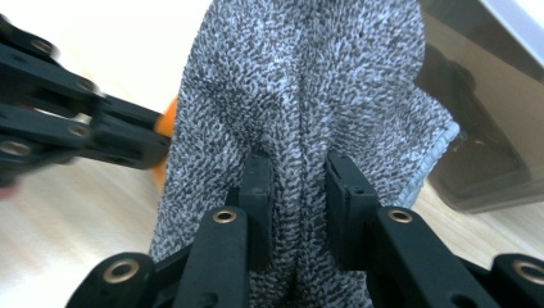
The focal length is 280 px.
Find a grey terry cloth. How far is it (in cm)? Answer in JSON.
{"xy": [299, 90], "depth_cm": 8.2}
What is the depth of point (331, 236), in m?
0.081
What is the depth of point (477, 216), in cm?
24.1
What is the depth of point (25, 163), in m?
0.098
